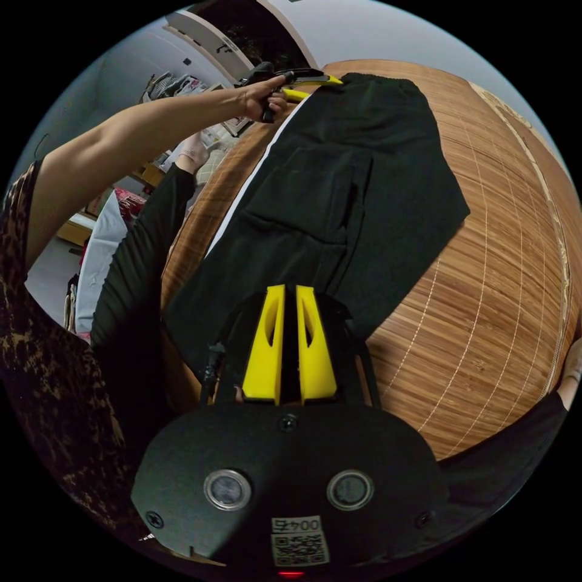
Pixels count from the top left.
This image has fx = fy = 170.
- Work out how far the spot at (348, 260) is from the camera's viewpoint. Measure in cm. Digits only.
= 17.7
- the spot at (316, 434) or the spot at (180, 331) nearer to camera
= spot at (316, 434)
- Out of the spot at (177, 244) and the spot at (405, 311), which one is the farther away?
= spot at (177, 244)
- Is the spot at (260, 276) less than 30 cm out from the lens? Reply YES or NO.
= YES
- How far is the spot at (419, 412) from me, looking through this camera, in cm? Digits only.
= 13.2
